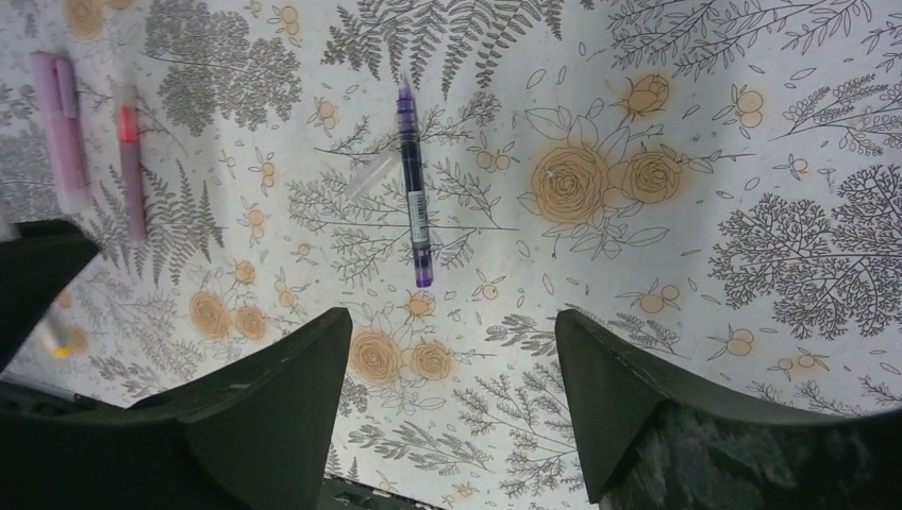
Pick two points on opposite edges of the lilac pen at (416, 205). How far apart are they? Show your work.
True span ≈ 12.3 cm
Edge pixels: (402, 77), (425, 287)
Span in pixels = √((425 - 402)² + (287 - 77)²) = 211 px
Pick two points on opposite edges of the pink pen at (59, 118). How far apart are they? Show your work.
True span ≈ 11.6 cm
Edge pixels: (50, 54), (74, 212)
Span in pixels = √((74 - 50)² + (212 - 54)²) = 160 px
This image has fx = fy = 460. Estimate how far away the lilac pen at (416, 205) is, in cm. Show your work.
Depth = focal length · true span / span in pixels = 460 · 12.3 / 211 = 26.8 cm
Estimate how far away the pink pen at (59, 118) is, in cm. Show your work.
Depth = focal length · true span / span in pixels = 460 · 11.6 / 160 = 33.4 cm
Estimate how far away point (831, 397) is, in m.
0.227
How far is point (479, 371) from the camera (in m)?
0.290
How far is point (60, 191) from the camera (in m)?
0.352
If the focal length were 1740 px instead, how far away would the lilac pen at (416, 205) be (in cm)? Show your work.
Depth = focal length · true span / span in pixels = 1740 · 12.3 / 211 = 101.4 cm
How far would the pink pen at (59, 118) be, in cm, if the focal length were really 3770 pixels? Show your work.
Depth = focal length · true span / span in pixels = 3770 · 11.6 / 160 = 273.3 cm
